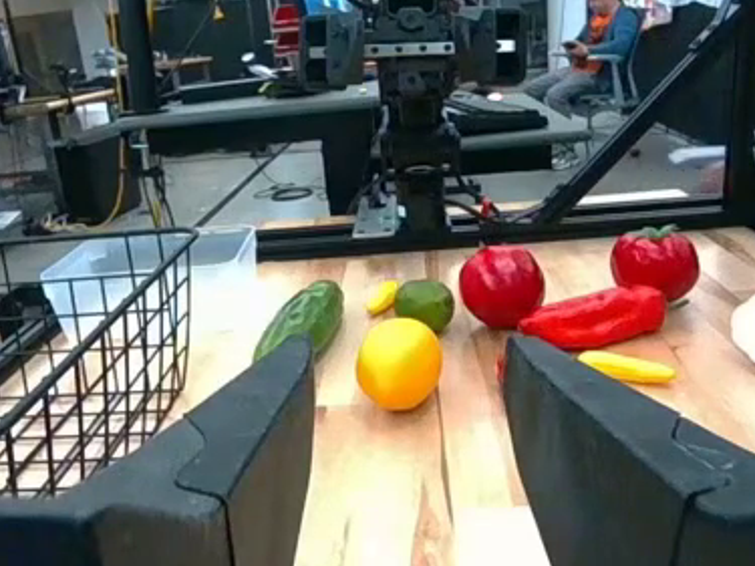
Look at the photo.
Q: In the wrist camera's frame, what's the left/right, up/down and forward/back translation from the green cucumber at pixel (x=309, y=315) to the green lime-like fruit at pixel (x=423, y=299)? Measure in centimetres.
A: right: 9.5 cm; up: 1.2 cm; forward: 1.1 cm
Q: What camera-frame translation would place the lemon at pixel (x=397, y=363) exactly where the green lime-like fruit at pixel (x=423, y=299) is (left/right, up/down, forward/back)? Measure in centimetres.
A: right: 3.0 cm; up: 3.2 cm; forward: 12.3 cm
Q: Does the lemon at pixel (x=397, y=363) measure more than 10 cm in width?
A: no
